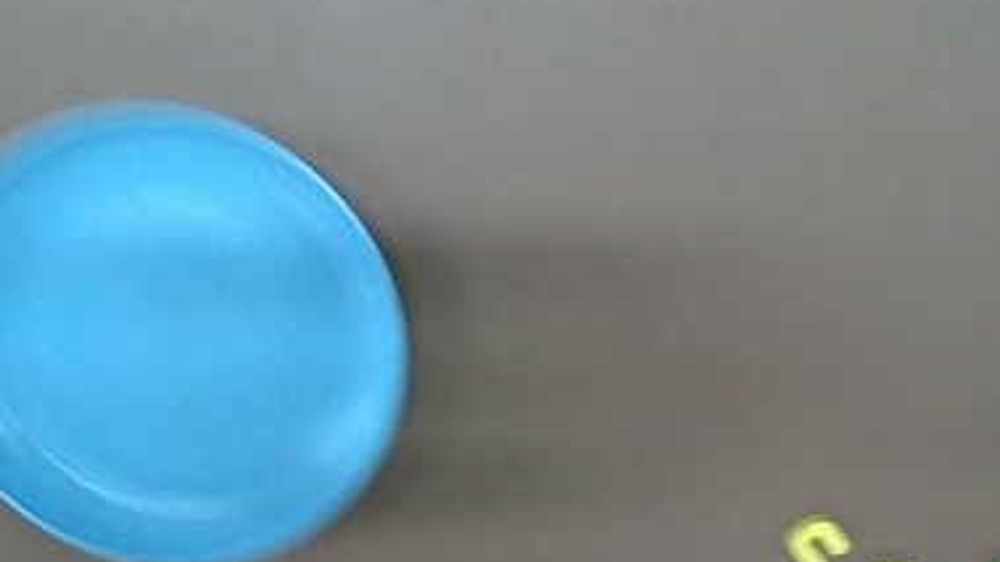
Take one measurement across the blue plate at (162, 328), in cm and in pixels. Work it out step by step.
Real size ≈ 19.5 cm
Opposite edges: (1, 495), (319, 178)
Apparent size = √((319 − 1)² + (495 − 178)²) = 449 px
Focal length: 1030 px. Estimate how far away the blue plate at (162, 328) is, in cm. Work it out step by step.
Depth = focal length × real size ÷ apparent size = 1030 × 19.5 ÷ 449 = 44.7 cm
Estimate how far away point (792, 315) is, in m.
0.473
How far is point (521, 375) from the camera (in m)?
0.470
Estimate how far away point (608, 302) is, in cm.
46.3
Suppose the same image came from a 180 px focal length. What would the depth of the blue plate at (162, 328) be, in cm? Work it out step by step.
Depth = focal length × real size ÷ apparent size = 180 × 19.5 ÷ 449 = 7.8 cm
